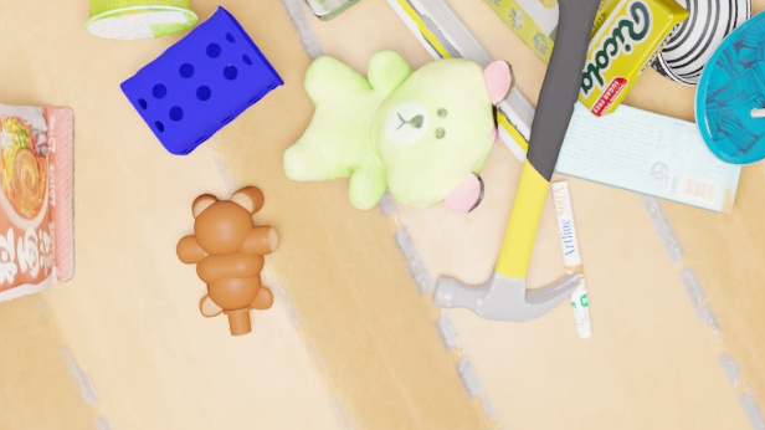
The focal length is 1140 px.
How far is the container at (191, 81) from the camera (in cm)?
102.9
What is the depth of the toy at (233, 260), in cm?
103.6
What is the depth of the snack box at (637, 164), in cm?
106.6
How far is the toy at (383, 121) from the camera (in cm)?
101.2
